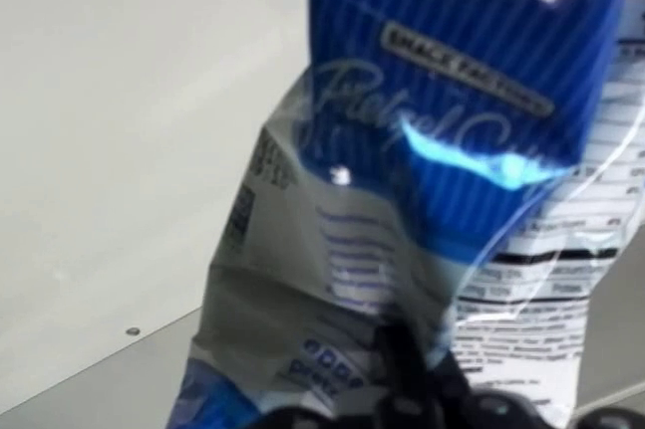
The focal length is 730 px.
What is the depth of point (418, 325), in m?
0.142
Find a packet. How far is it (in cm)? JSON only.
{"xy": [447, 185], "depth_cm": 12.3}
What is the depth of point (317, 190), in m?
0.136
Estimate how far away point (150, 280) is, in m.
0.591
